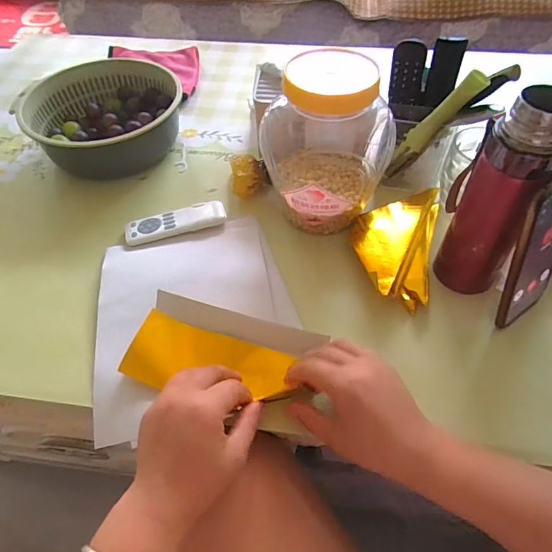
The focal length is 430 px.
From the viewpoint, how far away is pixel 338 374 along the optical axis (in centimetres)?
35.1

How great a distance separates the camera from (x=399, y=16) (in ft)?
3.861

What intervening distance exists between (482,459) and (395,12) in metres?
1.225

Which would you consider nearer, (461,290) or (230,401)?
(230,401)

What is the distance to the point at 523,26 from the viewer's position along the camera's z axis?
45.94 inches

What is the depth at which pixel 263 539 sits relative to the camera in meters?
0.349

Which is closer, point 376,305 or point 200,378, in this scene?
point 200,378

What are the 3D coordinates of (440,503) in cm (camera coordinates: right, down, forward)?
(12.6, 17.3, 32.5)

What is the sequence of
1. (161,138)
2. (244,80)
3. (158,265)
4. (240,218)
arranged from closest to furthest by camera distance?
(158,265), (240,218), (161,138), (244,80)

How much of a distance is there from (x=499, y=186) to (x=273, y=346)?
260 millimetres

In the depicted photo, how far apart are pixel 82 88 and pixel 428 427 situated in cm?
69.2

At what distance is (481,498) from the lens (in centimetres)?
31.1

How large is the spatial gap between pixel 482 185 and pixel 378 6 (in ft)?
3.421

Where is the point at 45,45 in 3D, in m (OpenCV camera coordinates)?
(-0.484, -0.483, 0.894)

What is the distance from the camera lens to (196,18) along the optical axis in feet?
4.110

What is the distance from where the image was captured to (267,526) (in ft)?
1.156

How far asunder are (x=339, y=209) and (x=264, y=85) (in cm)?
22.8

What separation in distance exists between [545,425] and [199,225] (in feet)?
1.407

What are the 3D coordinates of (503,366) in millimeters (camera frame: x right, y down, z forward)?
(232, 93, 435)

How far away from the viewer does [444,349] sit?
449 millimetres

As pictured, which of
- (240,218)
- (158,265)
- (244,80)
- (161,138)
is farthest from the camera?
(244,80)

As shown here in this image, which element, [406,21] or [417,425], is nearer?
[417,425]

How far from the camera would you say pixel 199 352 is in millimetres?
431
